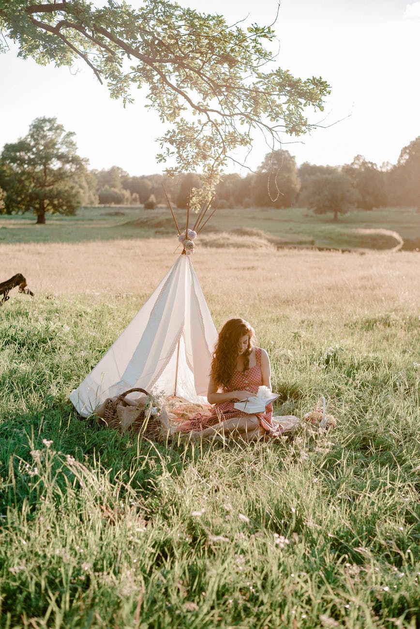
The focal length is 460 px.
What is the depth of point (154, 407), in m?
4.375
